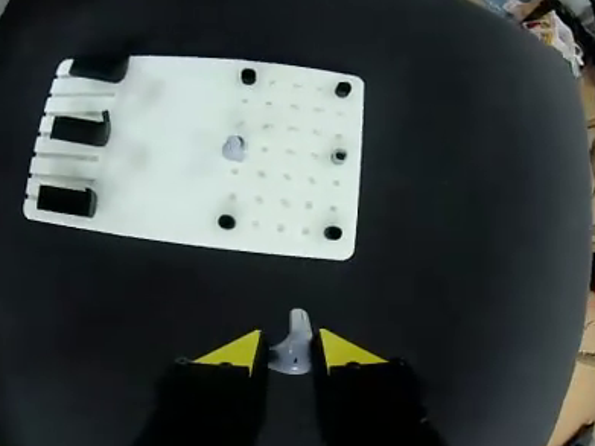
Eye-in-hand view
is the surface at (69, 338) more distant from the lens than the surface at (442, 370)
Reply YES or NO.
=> NO.
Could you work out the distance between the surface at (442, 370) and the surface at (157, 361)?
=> 25 cm.
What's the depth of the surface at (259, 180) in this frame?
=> 24 cm.
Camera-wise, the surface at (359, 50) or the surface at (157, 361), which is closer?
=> The surface at (157, 361).
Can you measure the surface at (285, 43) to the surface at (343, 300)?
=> 23 cm.
